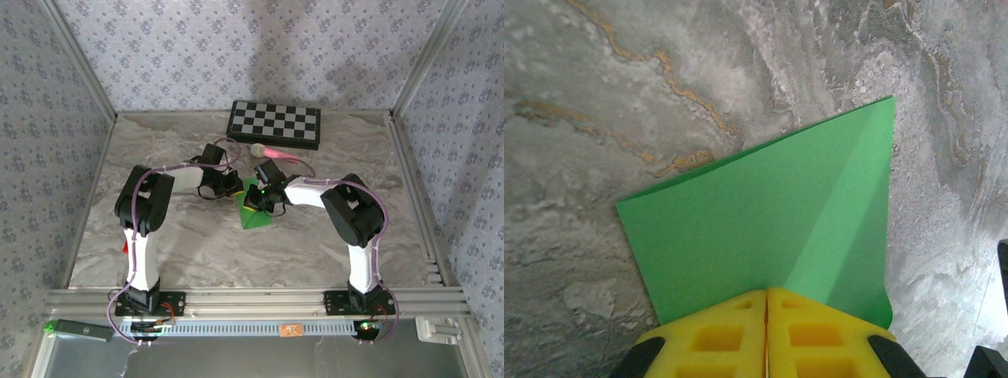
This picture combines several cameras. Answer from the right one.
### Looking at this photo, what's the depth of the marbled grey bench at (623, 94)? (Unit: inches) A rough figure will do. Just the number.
2

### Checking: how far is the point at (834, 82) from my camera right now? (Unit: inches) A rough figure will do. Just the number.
3

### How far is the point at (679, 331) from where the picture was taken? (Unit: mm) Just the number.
65

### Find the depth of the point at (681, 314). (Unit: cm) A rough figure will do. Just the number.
7

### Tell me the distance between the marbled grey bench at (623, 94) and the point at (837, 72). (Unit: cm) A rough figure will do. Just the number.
6

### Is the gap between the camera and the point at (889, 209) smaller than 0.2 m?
yes

